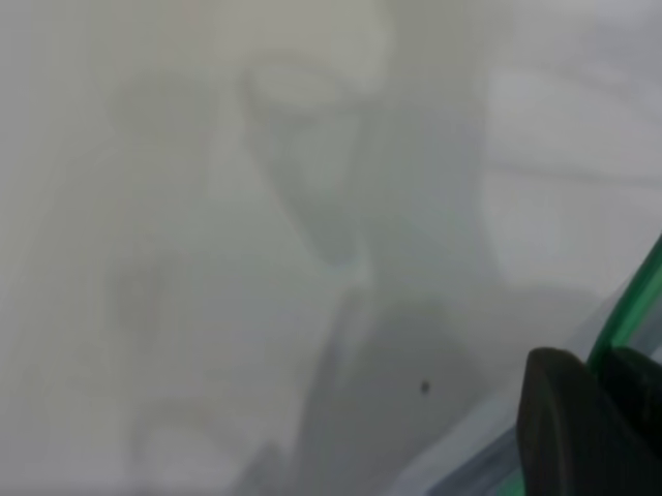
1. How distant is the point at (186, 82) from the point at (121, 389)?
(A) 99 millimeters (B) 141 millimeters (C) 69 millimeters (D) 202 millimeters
(B) 141 millimeters
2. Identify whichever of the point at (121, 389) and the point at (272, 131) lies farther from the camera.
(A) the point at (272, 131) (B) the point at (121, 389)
(A) the point at (272, 131)
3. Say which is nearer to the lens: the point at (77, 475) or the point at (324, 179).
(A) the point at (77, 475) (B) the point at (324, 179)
(A) the point at (77, 475)
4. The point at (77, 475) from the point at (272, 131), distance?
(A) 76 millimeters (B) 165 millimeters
(B) 165 millimeters
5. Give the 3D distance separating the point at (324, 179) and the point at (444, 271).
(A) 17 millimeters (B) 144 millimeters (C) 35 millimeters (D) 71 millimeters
(D) 71 millimeters
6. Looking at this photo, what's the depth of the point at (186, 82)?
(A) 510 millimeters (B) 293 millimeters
(B) 293 millimeters
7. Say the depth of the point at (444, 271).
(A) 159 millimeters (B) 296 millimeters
(B) 296 millimeters
